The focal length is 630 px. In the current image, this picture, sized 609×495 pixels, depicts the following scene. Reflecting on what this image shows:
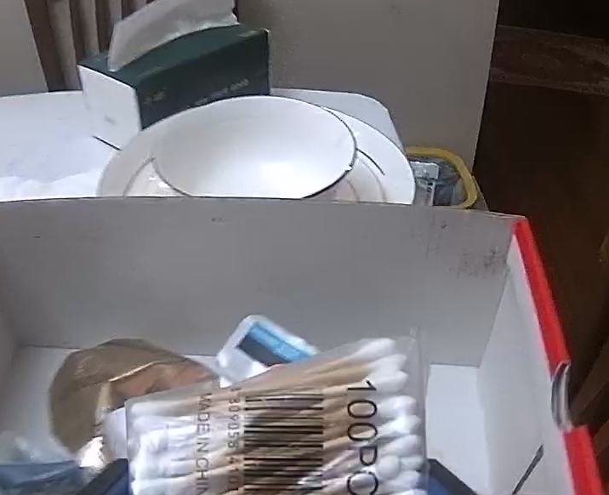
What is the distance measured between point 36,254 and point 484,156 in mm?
1785

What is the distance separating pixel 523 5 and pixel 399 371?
9.540 feet

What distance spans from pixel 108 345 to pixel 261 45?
1.117 ft

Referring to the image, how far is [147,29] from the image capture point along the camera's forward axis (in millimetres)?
478

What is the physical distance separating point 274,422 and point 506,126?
2.110 metres

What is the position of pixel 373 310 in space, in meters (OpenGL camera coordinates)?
(0.035, -0.031, -0.318)

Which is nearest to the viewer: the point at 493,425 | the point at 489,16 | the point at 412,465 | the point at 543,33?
the point at 412,465

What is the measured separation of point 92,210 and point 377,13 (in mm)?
1030

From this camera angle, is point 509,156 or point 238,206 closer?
point 238,206

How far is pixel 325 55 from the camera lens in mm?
1245

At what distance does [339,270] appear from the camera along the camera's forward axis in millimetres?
305

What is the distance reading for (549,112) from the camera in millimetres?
2177

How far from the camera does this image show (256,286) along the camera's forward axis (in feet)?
1.026

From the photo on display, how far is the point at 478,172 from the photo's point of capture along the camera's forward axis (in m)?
1.849

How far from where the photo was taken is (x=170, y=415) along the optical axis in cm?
13.6

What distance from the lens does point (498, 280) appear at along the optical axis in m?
0.300

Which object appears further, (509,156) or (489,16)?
(509,156)

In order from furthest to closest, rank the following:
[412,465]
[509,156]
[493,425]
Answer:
[509,156] > [493,425] > [412,465]

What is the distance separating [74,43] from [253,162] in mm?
989

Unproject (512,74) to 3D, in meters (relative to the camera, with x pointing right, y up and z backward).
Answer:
(0.819, 0.699, -2.359)

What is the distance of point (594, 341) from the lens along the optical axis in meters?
0.502

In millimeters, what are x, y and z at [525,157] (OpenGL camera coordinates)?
(698, 296, -1921)
